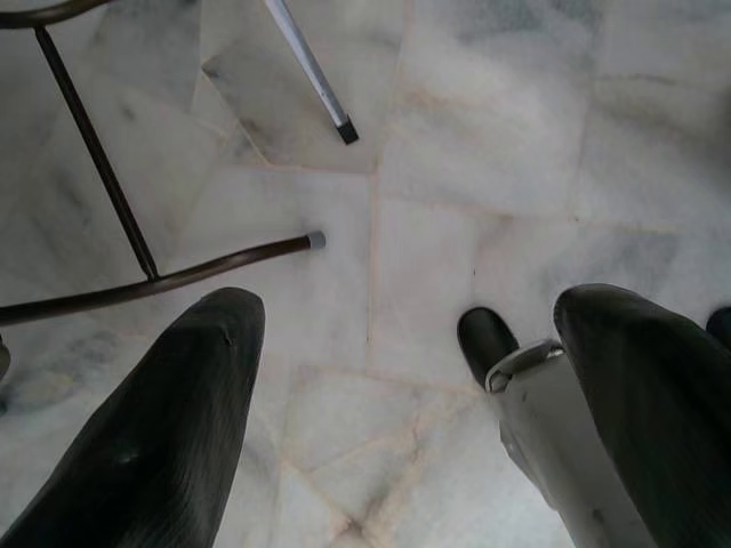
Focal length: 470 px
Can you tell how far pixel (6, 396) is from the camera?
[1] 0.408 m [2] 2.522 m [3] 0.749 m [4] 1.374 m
[3] 0.749 m
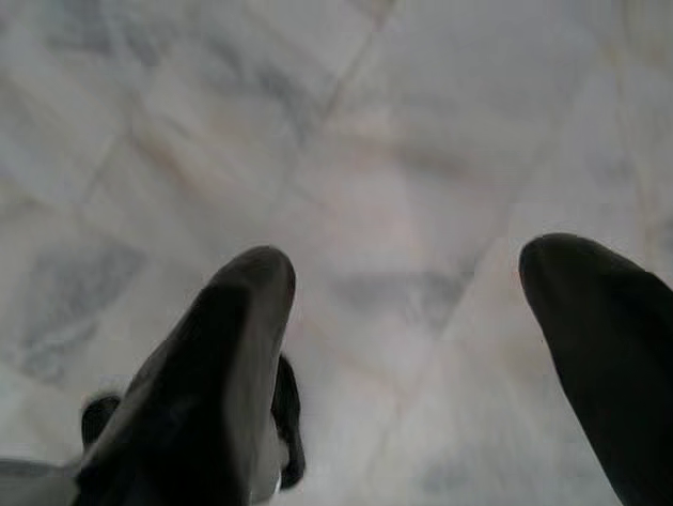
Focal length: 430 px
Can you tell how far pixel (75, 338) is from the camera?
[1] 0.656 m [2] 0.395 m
[1] 0.656 m
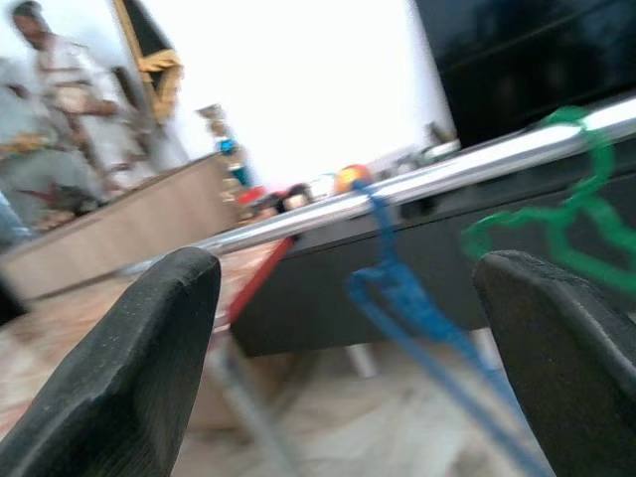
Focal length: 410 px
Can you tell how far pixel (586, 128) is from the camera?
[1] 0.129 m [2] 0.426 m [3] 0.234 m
[3] 0.234 m
